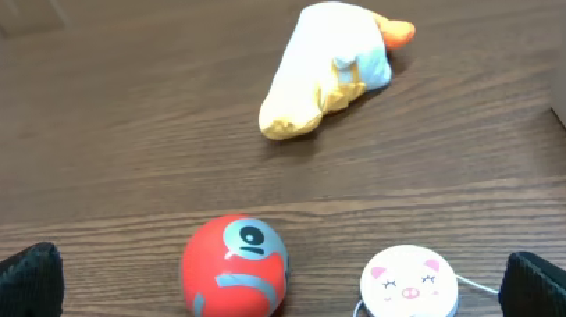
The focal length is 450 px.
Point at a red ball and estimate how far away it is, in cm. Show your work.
Position in the image: (235, 271)
Edges: (180, 273), (288, 273)
Size in the image = 288 - 180 = 108 px
Real size ~ 5.6 cm
Distance = focal length * real size / size in the image = 450 * 5.6 / 108 = 23.3 cm
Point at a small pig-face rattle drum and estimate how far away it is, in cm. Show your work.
Position in the image: (408, 287)
Edges: (360, 282), (455, 313)
Size in the image = sqrt((455 - 360)**2 + (313 - 282)**2) = 100 px
Real size ~ 5.0 cm
Distance = focal length * real size / size in the image = 450 * 5.0 / 100 = 22.5 cm
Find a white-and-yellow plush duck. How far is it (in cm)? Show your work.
Position in the image: (324, 66)
Edges: (283, 57), (365, 92)
Size in the image = sqrt((365 - 283)**2 + (92 - 57)**2) = 89 px
Real size ~ 7.2 cm
Distance = focal length * real size / size in the image = 450 * 7.2 / 89 = 36.4 cm
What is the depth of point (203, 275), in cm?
22.1
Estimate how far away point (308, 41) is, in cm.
35.7
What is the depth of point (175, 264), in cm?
29.3
